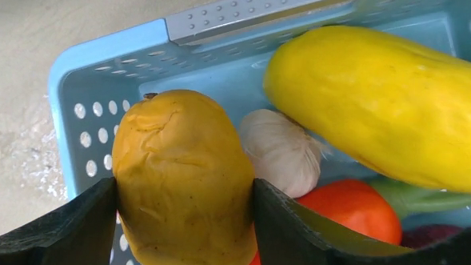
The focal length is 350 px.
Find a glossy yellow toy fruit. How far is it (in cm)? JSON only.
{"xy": [414, 110], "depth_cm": 14.2}
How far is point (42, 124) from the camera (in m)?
0.267
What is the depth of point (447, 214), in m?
0.190
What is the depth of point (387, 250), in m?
0.063
